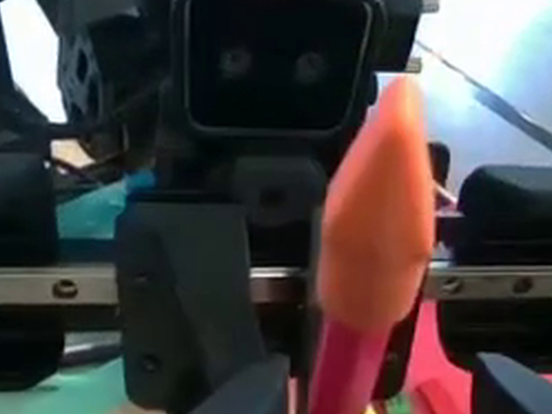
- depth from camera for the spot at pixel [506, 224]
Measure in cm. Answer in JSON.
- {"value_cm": 18.3}
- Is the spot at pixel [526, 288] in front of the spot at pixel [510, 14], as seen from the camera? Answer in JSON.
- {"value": true}
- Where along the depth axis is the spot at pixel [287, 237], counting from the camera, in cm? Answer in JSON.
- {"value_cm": 18.4}
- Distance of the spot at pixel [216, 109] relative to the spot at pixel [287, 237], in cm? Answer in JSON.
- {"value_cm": 3.7}
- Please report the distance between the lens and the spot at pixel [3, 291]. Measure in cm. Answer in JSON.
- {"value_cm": 17.8}
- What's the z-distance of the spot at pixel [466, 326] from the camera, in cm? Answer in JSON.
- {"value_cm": 20.8}
